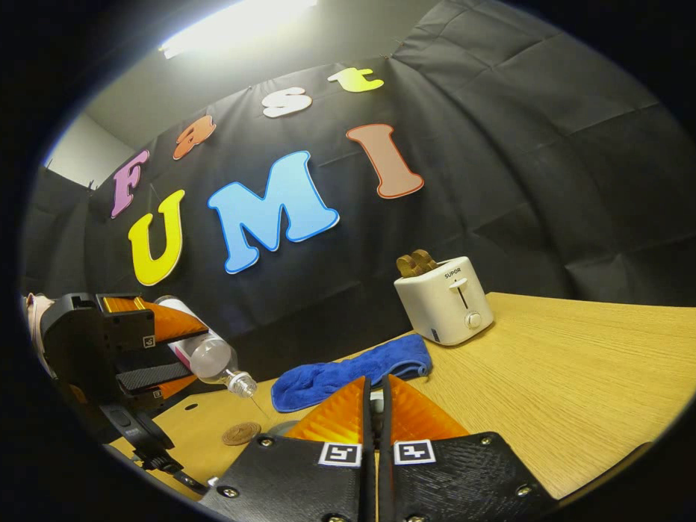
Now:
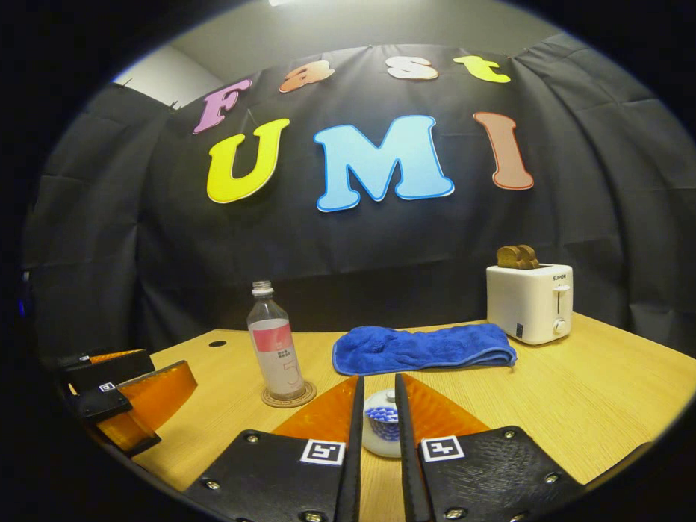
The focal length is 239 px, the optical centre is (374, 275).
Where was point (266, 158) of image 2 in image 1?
[173, 234]
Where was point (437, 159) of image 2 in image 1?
[318, 192]
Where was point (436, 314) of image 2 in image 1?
[365, 338]
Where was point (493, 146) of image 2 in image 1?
[372, 160]
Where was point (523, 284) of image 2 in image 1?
[420, 291]
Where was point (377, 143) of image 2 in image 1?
[261, 194]
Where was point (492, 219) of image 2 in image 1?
[389, 231]
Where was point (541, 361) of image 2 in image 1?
[460, 361]
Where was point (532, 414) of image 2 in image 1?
hidden
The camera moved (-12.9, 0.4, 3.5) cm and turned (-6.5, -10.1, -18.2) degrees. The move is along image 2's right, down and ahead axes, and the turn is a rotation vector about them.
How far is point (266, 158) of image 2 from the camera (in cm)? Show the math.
Same point in image 1: (173, 234)
Lens distortion: too large to triangulate
Depth by eye ~ 62.7 cm
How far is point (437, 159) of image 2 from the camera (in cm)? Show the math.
Same point in image 1: (318, 192)
Lens distortion: too large to triangulate
Depth by eye ~ 60.3 cm
